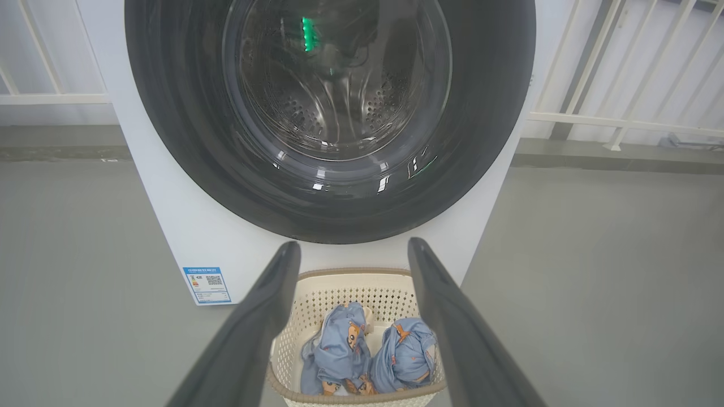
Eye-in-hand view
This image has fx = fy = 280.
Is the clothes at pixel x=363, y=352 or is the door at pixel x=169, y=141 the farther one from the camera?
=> The clothes.
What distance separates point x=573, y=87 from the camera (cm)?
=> 138.7 cm.
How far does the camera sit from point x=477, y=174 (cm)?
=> 42.9 cm.
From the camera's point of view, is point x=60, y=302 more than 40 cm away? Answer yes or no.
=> Yes.
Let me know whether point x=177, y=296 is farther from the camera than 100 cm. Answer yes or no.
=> No.
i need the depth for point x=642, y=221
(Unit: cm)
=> 106.8 cm.
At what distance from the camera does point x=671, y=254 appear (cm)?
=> 90.6 cm.
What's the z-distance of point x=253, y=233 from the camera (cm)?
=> 49.8 cm.
